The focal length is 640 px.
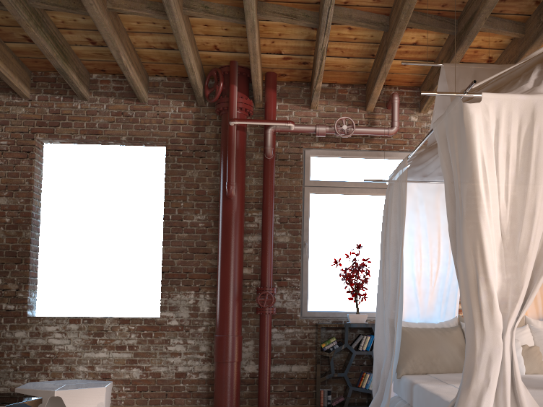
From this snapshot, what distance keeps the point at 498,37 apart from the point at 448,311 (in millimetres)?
2495

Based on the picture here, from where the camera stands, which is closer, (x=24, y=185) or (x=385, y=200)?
(x=385, y=200)

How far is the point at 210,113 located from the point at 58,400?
11.2ft

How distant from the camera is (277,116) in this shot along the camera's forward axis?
6831 mm

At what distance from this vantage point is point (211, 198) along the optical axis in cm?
669

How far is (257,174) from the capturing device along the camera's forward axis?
6726mm

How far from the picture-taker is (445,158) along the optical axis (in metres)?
3.58

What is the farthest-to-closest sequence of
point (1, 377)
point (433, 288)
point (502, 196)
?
point (1, 377), point (433, 288), point (502, 196)

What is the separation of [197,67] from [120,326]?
8.69 ft

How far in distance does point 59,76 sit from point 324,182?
2919 mm

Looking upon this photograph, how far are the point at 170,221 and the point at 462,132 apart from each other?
4.02 meters

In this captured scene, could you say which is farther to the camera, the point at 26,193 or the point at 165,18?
the point at 26,193

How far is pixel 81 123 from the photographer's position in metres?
6.84

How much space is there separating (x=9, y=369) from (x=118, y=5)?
364cm

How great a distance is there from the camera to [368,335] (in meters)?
6.44

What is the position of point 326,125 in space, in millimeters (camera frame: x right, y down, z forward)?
(550, -768, 6408)

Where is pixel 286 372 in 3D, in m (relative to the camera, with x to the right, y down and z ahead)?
(0.15, 1.73, 6.39)

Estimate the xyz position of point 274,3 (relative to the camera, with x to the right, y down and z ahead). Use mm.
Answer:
(24, -1609, 5341)

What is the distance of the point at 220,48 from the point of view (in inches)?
244

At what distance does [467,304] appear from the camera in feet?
10.2

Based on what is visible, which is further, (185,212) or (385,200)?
(185,212)

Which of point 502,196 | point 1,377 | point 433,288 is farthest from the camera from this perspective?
point 1,377

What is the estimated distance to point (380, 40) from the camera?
5.87 m
